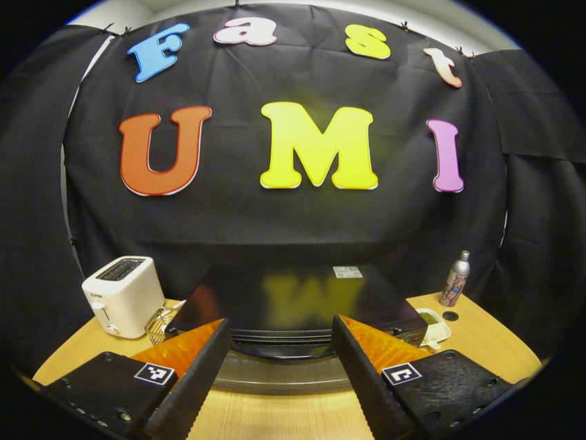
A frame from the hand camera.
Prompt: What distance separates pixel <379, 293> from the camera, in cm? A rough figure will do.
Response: Approximately 27cm.

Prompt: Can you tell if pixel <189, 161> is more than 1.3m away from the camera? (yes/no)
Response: No

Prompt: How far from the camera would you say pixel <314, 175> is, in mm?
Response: The depth is 568mm.

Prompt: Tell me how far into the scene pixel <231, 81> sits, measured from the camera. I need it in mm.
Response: It's roughly 509mm from the lens.

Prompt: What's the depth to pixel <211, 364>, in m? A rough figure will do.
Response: That's 0.09m.

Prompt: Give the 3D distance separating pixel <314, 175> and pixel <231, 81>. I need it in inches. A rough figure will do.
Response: Estimated: 16in.

